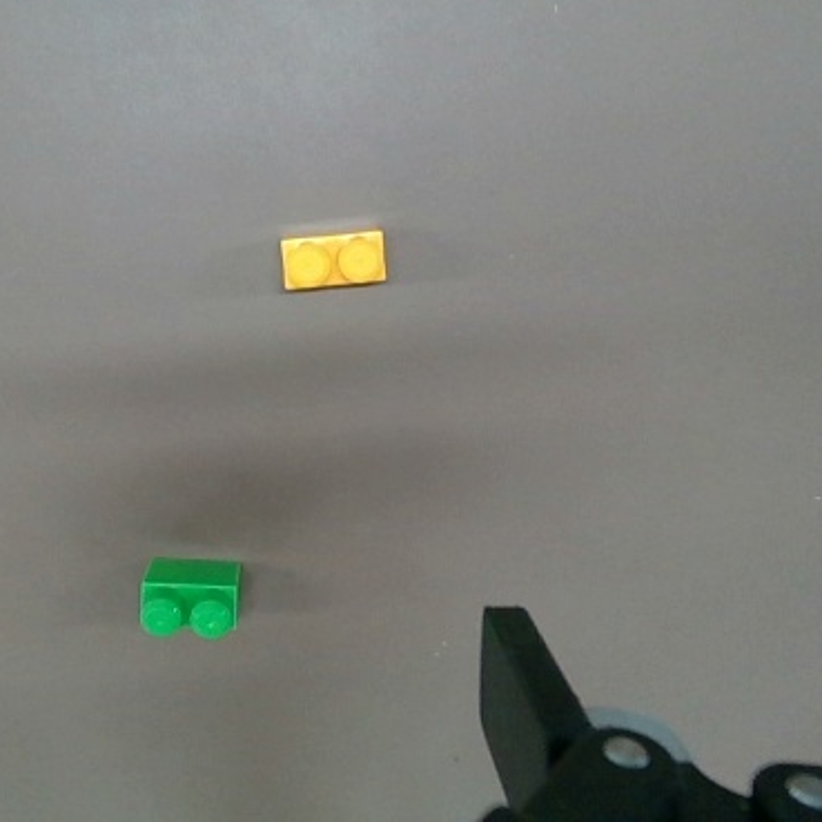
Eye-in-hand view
Question: Is the green brick at (192, 593) too wide to fit between gripper fingers that open to 8 centimeters? Yes or no?
Answer: no

Question: Toward which side of the frame must the yellow block at (350, 259) be moved to get to the green brick at (192, 593)? Say left or right.
Answer: left

Question: To get to the yellow block at (350, 259), what vertical direction in the photo does the green brick at (192, 593) need to move in?
Answer: up

